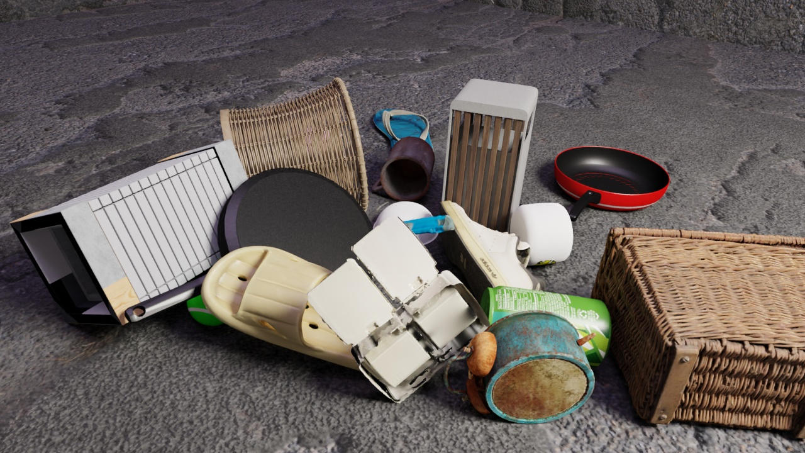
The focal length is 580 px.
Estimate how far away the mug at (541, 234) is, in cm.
89.4
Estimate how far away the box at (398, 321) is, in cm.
62.5
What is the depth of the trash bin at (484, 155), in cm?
94.1
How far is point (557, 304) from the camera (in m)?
0.659
